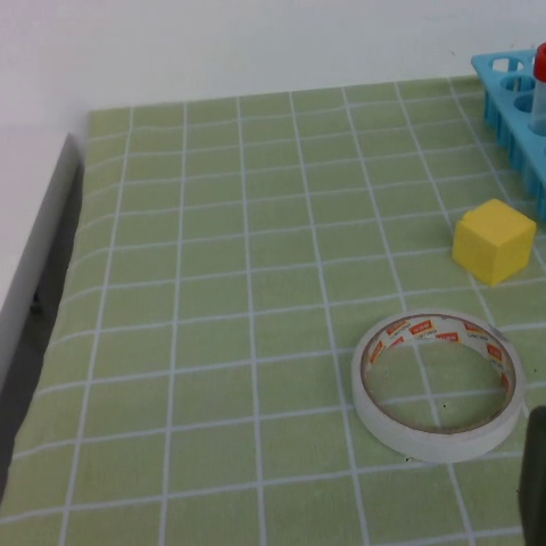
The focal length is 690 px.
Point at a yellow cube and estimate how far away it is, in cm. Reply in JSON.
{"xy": [495, 239], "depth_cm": 44.6}
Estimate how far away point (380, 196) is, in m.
0.554
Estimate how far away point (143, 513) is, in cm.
35.8
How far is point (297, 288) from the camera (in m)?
0.479
